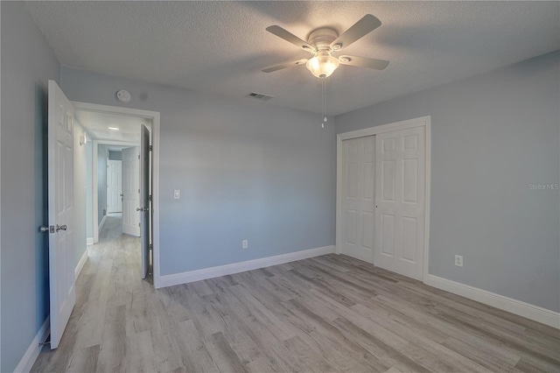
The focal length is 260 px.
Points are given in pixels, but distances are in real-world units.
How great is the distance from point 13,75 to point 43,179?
2.95 ft

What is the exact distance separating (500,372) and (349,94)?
3094mm

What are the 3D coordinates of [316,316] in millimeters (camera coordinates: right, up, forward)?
(358, -1279, 2512)

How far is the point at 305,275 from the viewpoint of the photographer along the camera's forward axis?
3.59m

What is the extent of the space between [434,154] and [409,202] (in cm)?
71

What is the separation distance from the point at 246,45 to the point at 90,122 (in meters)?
3.28

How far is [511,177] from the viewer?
2596mm

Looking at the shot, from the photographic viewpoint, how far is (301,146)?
4309 millimetres

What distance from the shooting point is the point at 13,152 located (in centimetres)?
160

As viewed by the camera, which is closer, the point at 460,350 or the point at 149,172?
the point at 460,350

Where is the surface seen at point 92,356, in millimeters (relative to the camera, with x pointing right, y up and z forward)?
(-1413, -1281, 1920)

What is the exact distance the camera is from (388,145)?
376cm

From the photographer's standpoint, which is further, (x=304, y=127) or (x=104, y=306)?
(x=304, y=127)

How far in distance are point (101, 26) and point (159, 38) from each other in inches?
16.0

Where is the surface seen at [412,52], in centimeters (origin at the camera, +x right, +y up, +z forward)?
(121, 122, 233)

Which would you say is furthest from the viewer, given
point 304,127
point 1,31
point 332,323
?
point 304,127

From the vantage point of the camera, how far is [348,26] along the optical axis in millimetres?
1918

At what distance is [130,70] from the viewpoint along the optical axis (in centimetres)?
272

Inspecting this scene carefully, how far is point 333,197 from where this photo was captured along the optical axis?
4688mm

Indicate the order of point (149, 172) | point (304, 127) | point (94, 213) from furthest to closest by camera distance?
point (94, 213)
point (304, 127)
point (149, 172)

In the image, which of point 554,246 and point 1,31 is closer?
point 1,31

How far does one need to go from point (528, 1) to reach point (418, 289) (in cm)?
288

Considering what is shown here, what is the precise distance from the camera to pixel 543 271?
2396 mm
